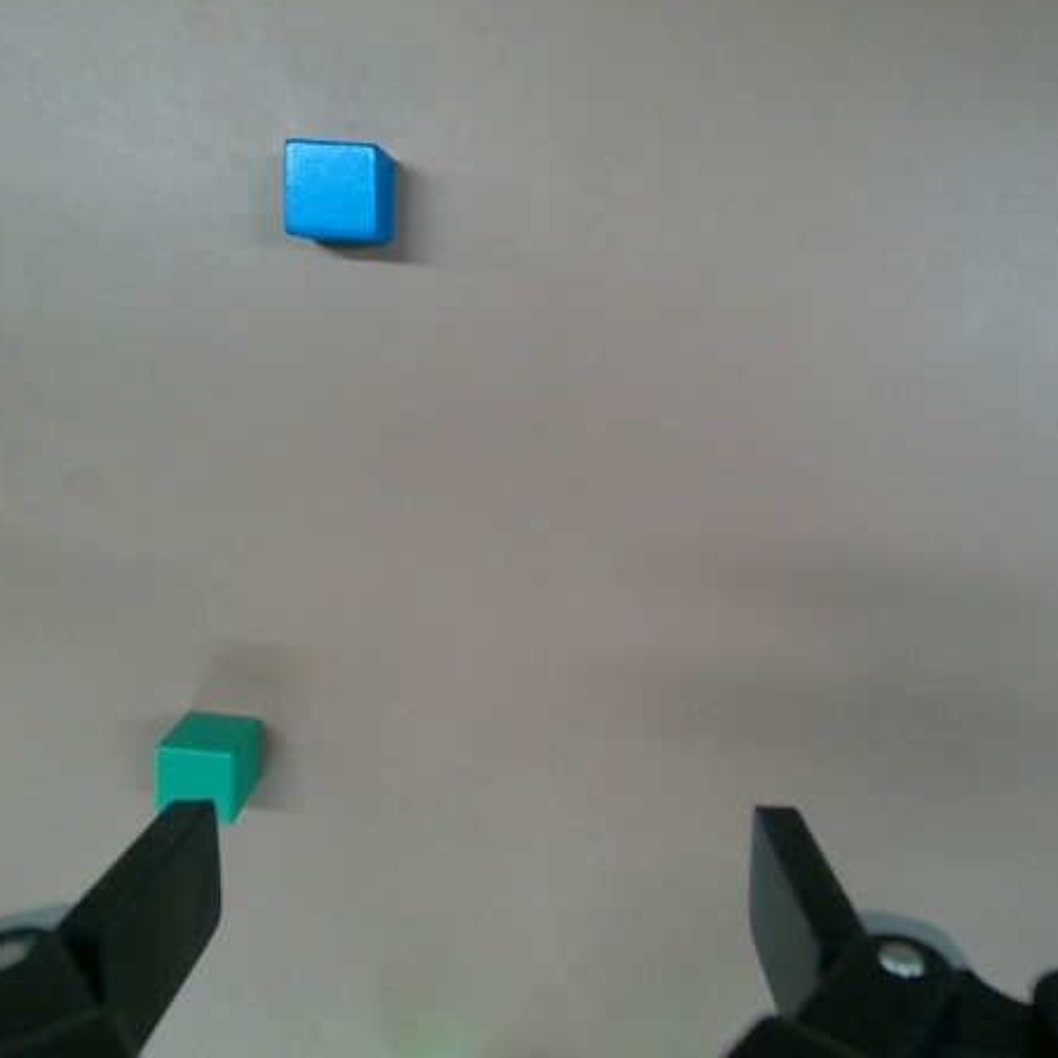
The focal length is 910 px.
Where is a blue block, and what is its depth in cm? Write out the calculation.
Location: (338, 191)
Edge pixels: (285, 192), (397, 192)
Size in pixels = 397 - 285 = 112 px
True size ~ 6.1 cm
Depth = focal length * true size / size in pixels = 910 * 6.1 / 112 = 49.6 cm
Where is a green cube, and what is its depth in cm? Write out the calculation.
Location: (212, 763)
Edge pixels: (153, 760), (260, 773)
Size in pixels = sqrt((260 - 153)**2 + (773 - 760)**2) = 108 px
True size ~ 6.9 cm
Depth = focal length * true size / size in pixels = 910 * 6.9 / 108 = 58.1 cm
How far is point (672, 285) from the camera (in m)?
0.538
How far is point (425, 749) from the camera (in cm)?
60.6
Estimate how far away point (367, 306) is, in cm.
54.3
